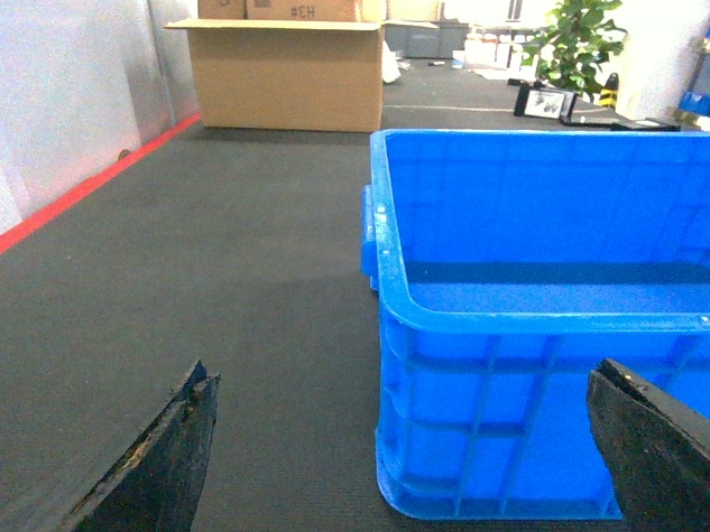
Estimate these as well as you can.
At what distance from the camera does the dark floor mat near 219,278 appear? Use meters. 0.548 meters
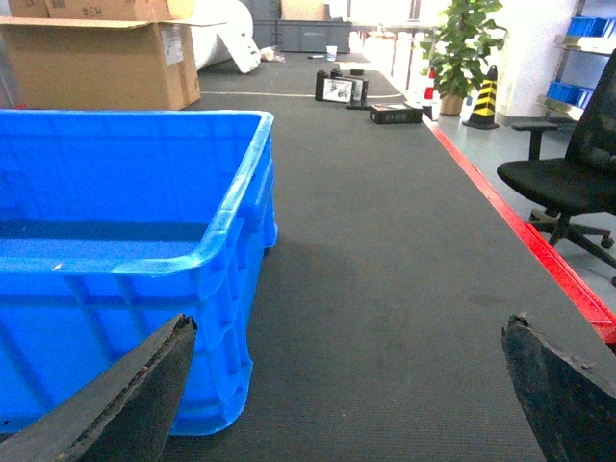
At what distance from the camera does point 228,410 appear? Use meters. 0.297 meters
